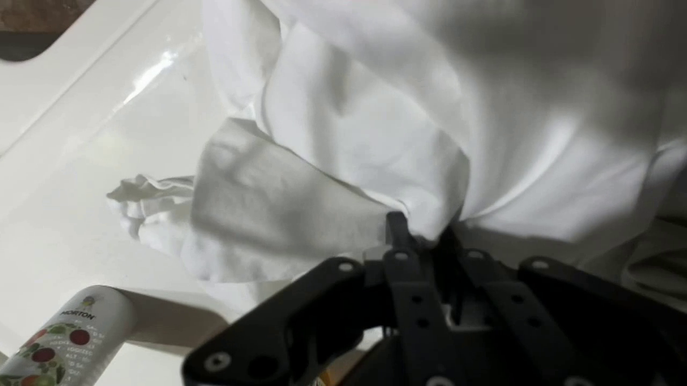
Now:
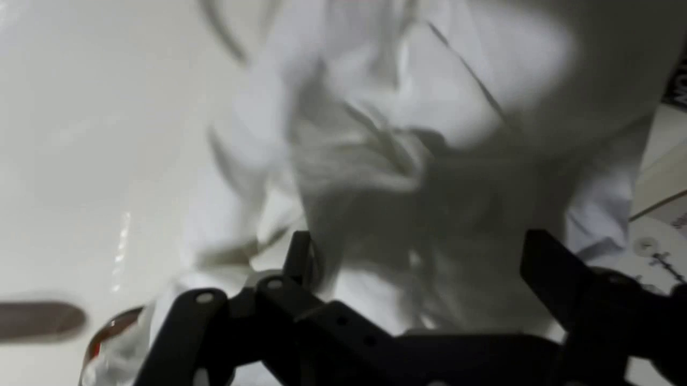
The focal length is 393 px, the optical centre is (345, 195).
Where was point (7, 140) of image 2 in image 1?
[213, 125]
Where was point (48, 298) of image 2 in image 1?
[204, 305]
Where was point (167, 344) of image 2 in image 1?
on the gripper
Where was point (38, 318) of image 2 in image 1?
[189, 324]
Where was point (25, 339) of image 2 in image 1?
[173, 345]
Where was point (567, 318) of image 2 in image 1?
on the gripper
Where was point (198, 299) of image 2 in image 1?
on the gripper
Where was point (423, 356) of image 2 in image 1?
on the gripper
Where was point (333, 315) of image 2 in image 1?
on the gripper
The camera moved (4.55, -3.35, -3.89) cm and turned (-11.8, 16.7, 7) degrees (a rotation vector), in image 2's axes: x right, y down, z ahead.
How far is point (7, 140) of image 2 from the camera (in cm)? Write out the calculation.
In image 1: (213, 125)
Lens distortion: small
With the camera's turn undone = (213, 125) rotated by (11.8, -16.7, -7) degrees = (37, 46)
Disparity in y = 46 − 140 = -94 px
Pixels from centre = 46 − 195 = -149 px
Depth = (focal length × move down − pixels from centre × move ahead) / disparity = (393 × (-3.35) − (-149) × (-3.89)) / (-94) = (-1316.55 − 579.61) / (-94) = -1896.16 / (-94) = 20.2 cm
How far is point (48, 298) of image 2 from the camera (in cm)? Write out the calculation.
In image 1: (204, 305)
Lens distortion: small
With the camera's turn undone = (204, 305) rotated by (11.8, -16.7, -7) degrees = (78, 257)
Disparity in y = 257 − 298 = -41 px
Pixels from centre = 257 − 195 = 62 px
Depth = (focal length × move down − pixels from centre × move ahead) / disparity = (393 × (-3.35) − 62 × (-3.89)) / (-41) = (-1316.55 − (-241.18)) / (-41) = -1075.37 / (-41) = 26.2 cm
